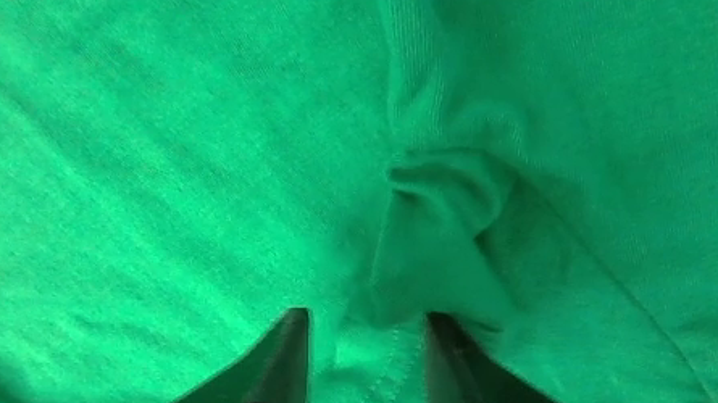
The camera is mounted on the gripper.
- how far do the fingers have to go forward to get to the green cloth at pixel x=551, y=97
Measure in cm.
- about 2 cm
- How far laterally do the gripper fingers have to travel to be aligned with the green cloth (cm)?
- 4 cm right
